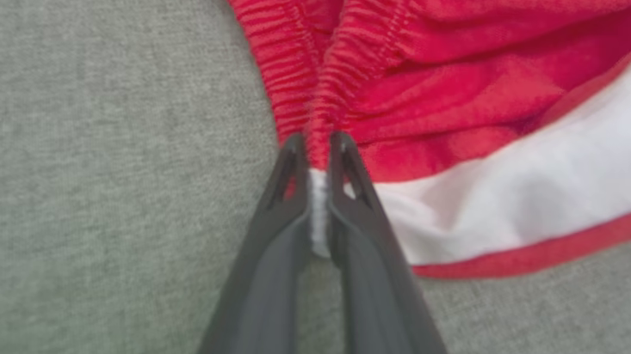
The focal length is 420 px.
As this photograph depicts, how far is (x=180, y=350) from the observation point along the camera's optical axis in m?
0.092

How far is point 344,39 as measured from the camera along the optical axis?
0.100 m

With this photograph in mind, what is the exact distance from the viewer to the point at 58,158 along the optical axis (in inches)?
3.95

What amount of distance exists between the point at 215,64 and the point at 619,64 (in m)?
0.104

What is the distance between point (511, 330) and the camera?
10.4 cm

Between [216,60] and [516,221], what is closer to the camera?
[516,221]

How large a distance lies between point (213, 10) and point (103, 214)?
0.065m

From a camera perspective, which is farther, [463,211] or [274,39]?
[274,39]

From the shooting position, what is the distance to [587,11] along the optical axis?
99 millimetres

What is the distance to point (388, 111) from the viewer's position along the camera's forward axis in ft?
0.352

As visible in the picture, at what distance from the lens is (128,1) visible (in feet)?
0.393

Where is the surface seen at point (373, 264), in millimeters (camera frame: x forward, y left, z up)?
(69, -9, -14)

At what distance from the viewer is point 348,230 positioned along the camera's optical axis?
7.5cm

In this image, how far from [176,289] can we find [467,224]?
2.48 inches

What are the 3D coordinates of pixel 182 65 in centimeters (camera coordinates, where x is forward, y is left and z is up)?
(11.4, 3.6, 3.1)

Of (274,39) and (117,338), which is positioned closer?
(117,338)

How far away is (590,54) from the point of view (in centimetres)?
11.0

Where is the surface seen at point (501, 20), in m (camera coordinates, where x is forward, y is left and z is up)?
(0.102, -0.048, 0.040)

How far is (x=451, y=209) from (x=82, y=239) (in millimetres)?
80

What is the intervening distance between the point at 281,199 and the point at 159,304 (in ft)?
0.115

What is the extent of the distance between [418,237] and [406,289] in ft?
0.094
